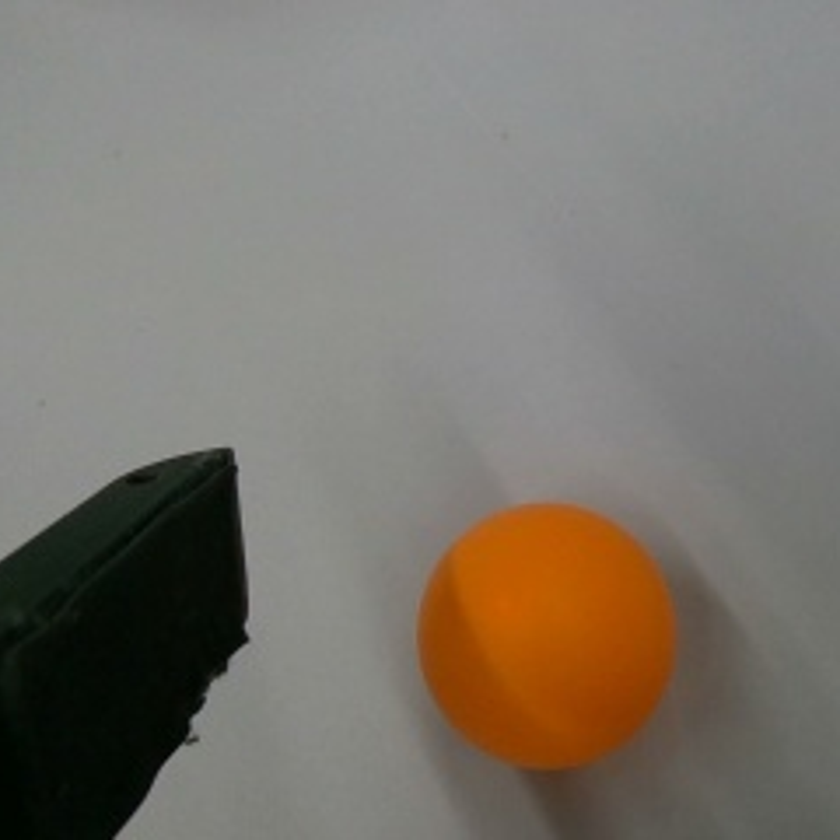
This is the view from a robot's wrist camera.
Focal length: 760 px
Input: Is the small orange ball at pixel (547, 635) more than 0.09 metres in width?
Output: No.
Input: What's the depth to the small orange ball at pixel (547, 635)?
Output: 10.9 centimetres.
